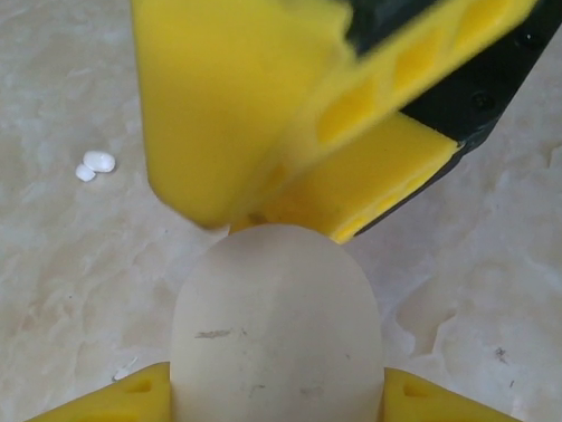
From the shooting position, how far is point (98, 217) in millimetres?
285

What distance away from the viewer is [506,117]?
0.318 meters

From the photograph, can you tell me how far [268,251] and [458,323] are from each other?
188 mm

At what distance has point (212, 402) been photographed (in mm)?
74

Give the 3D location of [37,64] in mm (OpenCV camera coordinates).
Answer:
(-208, -125, 375)

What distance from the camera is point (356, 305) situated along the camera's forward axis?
82 millimetres

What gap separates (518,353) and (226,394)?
207 mm

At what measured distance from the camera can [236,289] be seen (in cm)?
8.1

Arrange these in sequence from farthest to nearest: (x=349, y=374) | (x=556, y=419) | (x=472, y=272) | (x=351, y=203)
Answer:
(x=472, y=272)
(x=556, y=419)
(x=351, y=203)
(x=349, y=374)

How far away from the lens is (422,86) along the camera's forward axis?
6.8 cm

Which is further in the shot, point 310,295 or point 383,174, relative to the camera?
point 383,174

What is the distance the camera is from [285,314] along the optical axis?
0.254 feet

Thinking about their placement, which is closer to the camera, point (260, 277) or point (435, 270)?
point (260, 277)

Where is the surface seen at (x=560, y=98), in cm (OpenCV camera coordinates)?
(20.4, -8.2, 32.6)

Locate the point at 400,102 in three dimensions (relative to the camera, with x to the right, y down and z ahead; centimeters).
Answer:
(1.8, -1.7, 6.8)

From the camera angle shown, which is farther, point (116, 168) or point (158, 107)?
point (116, 168)

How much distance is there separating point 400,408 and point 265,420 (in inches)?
0.88

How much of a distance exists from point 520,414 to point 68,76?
393mm

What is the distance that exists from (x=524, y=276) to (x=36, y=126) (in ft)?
1.152

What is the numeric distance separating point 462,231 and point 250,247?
0.216m

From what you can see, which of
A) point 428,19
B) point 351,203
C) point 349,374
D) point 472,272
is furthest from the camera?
point 472,272

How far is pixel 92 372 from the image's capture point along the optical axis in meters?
0.229

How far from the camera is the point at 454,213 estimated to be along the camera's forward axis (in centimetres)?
27.5
